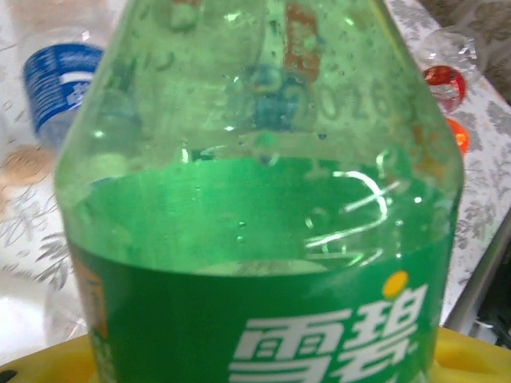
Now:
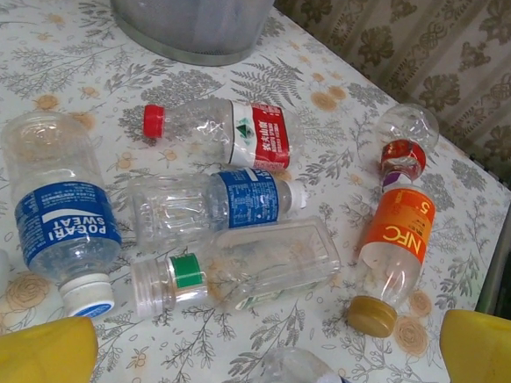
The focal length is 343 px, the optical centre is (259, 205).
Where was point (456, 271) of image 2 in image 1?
[472, 214]
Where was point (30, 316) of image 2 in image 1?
[30, 193]
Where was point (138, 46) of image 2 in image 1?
out of view
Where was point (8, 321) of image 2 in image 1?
[7, 194]
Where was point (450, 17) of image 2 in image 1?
out of view
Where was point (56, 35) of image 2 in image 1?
out of view
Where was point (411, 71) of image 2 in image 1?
out of view
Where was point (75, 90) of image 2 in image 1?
out of view
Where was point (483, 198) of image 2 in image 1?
out of view
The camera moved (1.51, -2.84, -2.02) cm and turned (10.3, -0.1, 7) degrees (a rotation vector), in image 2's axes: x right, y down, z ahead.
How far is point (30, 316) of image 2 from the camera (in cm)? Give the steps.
In image 1: (30, 193)
Lens distortion: small
Without the rotation = (30, 193) rotated by (-10.3, 0.1, -7) degrees = (31, 283)
Parallax in y = 283 - 316 = -33 px
Pixels from centre = 283 - 205 = 78 px
Depth = (focal length * move down - pixels from centre * move ahead) / parallax = (343 * (-2.84) - 78 * (-2.02)) / (-33) = (-974.12 - (-157.56)) / (-33) = -816.56 / (-33) = 24.7 cm
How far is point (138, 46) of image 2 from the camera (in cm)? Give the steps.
In image 1: out of view, so can't triangulate
Depth by eye: about 44.0 cm
